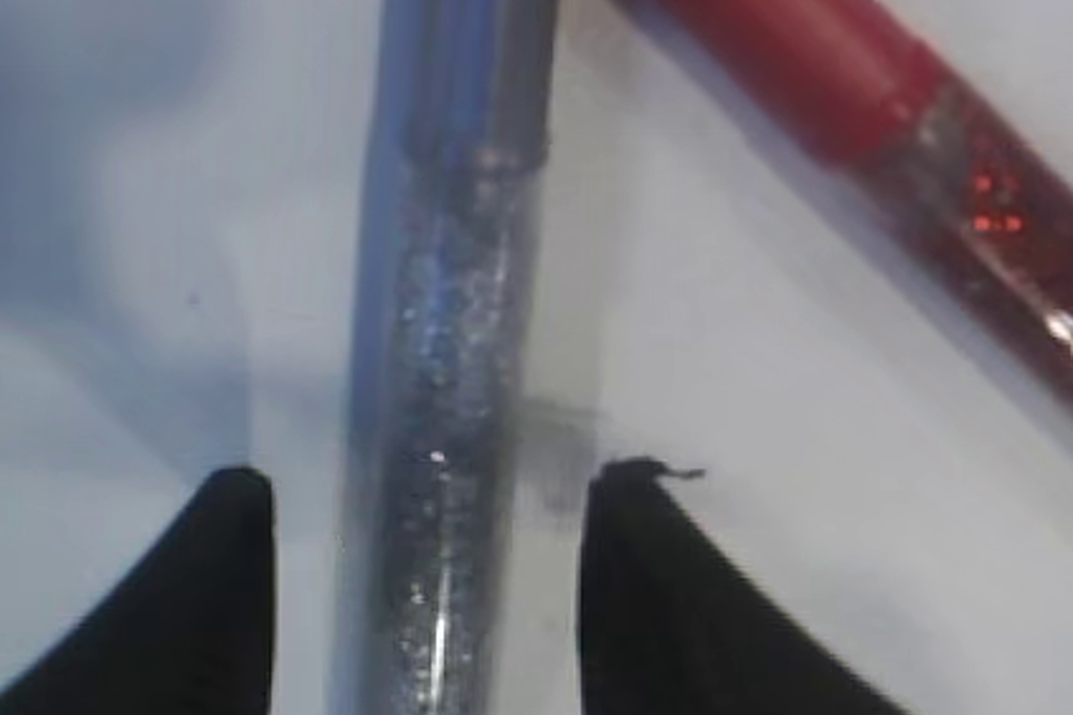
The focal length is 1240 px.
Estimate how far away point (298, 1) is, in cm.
11.9
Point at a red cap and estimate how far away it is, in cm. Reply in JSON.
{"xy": [823, 57], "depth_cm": 10.9}
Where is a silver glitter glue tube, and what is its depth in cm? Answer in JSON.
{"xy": [480, 120], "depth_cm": 11.1}
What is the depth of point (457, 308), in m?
0.117
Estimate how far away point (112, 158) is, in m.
0.124
